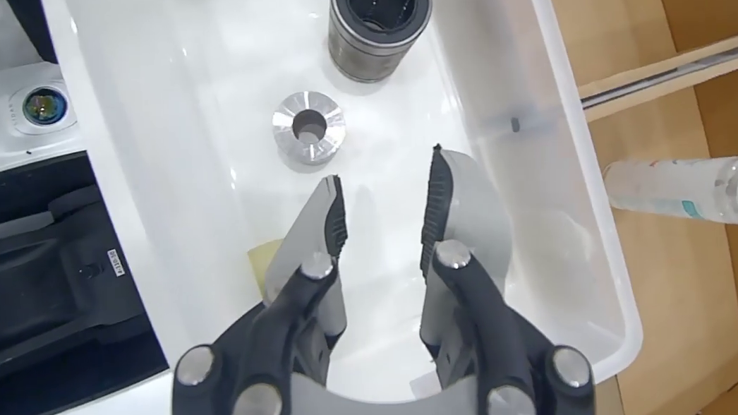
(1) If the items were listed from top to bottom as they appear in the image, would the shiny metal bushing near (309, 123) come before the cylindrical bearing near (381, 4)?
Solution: no
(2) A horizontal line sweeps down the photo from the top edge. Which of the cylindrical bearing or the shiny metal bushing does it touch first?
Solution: the cylindrical bearing
